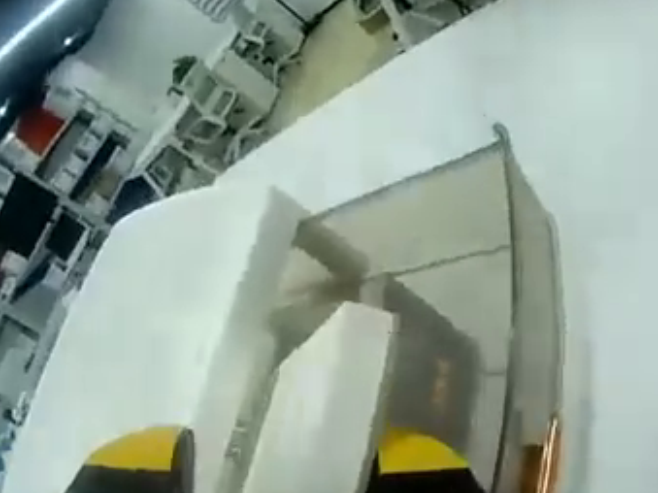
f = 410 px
the surface at (530, 101) → the surface at (369, 99) length - 0.3 meters
the surface at (369, 66) range from camera - 2.7 meters
the surface at (45, 164) depth beyond the surface at (530, 101) - 3.7 meters
nearer the camera, the surface at (109, 187) or the surface at (185, 270) - The surface at (185, 270)
distance the surface at (185, 270) to the surface at (109, 187) - 5.1 meters
distance camera to the surface at (369, 99) - 0.7 meters
real distance the surface at (45, 164) to the surface at (125, 98) - 1.5 meters
